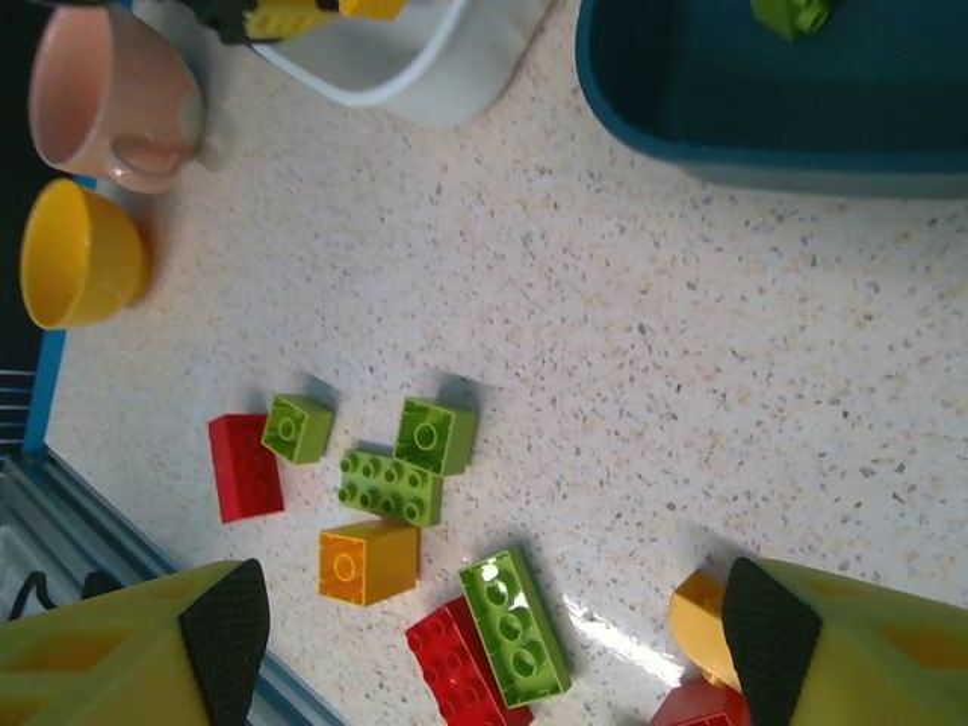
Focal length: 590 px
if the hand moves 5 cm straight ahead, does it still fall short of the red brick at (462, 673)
Yes.

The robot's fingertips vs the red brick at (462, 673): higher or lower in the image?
Higher.

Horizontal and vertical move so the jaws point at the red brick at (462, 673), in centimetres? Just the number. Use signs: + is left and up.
1.3, -17.1

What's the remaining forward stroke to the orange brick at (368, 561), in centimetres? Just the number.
13.9

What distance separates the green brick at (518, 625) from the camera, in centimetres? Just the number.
26.4

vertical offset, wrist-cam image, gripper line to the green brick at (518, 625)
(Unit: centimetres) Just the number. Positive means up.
-14.8

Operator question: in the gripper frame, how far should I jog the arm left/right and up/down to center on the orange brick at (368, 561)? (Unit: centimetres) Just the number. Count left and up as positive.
5.7, -13.0

